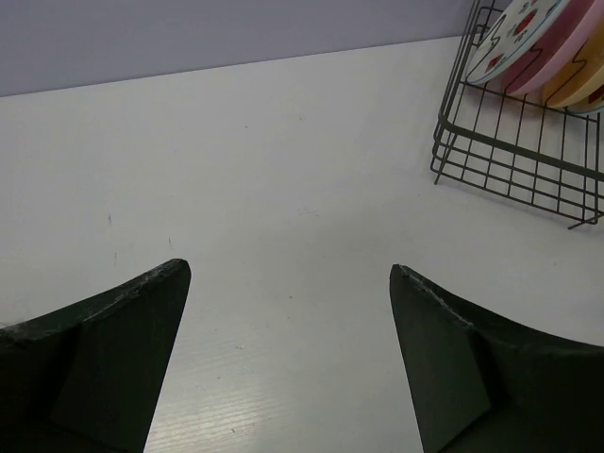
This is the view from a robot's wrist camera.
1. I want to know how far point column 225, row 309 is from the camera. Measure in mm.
402
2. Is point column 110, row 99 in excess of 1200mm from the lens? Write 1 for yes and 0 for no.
0
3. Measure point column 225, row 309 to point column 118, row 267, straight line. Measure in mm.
136
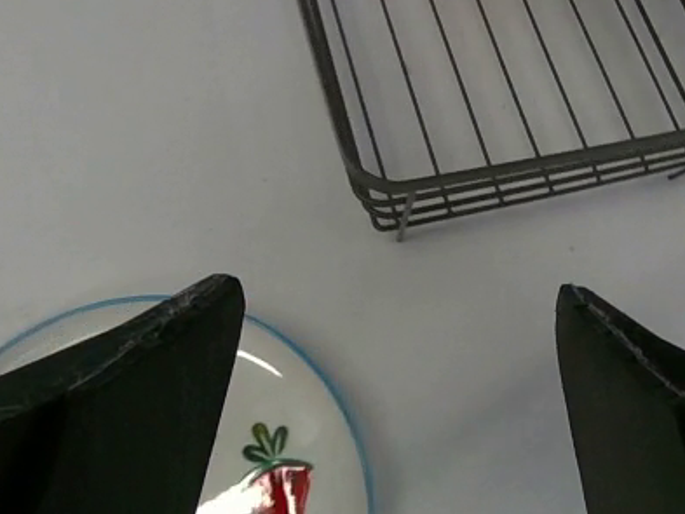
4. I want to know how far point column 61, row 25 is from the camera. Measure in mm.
435
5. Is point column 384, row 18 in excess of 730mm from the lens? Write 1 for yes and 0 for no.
0
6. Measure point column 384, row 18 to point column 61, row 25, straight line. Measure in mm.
200
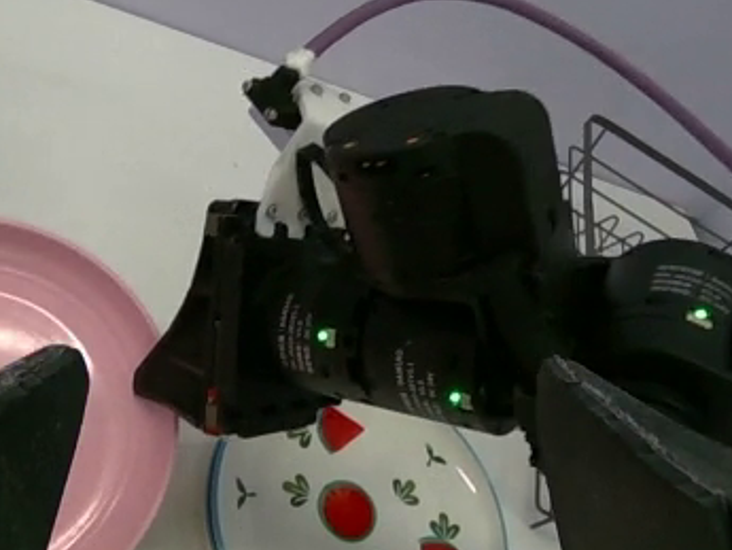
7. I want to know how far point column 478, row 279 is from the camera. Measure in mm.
271
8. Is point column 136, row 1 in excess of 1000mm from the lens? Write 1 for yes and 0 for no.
0
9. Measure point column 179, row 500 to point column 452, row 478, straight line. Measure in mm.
193
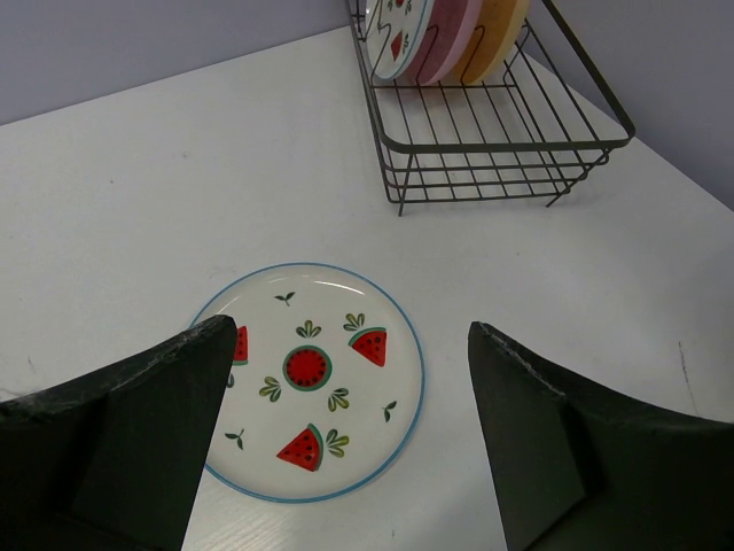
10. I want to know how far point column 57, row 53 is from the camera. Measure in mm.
493
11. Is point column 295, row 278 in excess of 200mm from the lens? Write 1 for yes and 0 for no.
1
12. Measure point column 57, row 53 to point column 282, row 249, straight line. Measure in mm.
342
